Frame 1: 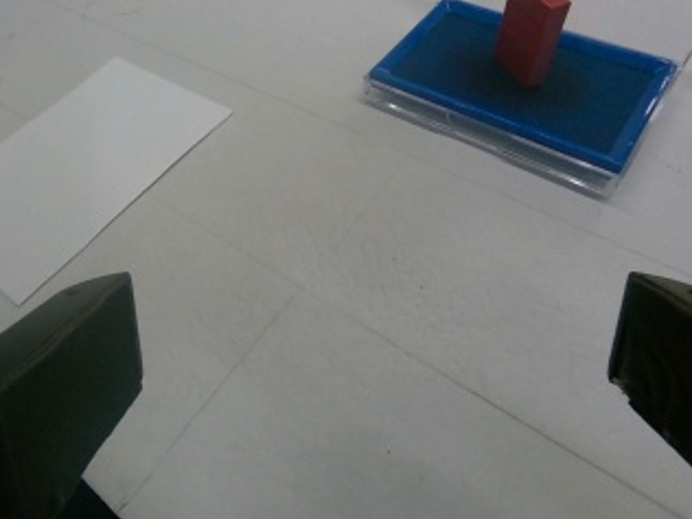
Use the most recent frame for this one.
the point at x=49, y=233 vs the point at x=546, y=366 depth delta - 0.050 m
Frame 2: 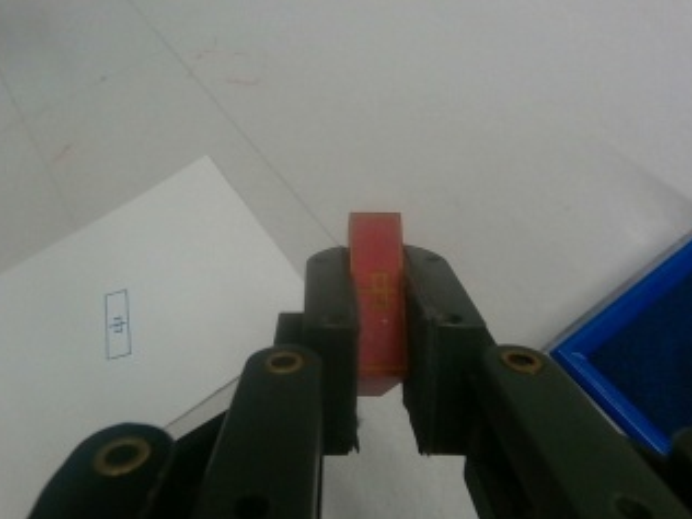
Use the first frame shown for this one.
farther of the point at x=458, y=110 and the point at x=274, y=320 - the point at x=458, y=110
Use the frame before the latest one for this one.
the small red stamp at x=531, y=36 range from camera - 0.225 m
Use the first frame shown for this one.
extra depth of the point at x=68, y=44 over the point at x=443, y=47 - 0.055 m
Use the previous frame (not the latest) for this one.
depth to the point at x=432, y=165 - 0.240 m
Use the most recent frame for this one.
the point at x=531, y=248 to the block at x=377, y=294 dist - 0.123 m
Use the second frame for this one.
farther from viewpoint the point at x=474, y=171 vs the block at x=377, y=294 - the point at x=474, y=171
